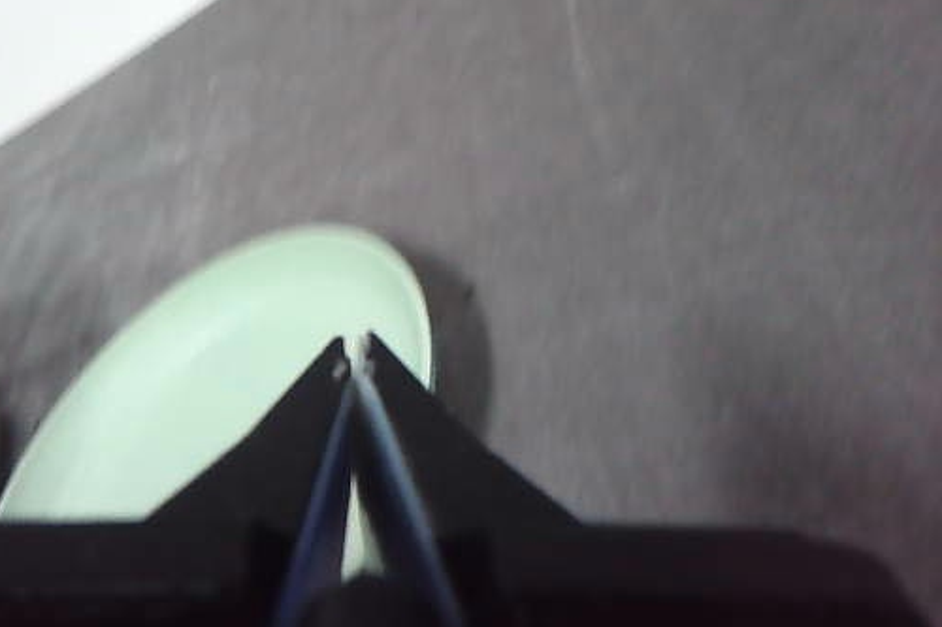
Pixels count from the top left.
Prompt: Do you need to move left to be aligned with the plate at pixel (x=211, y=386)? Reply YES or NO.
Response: YES

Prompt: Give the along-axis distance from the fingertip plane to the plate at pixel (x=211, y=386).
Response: 18.6 centimeters

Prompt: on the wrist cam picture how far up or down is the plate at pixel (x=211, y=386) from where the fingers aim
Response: Down 13.1 centimeters

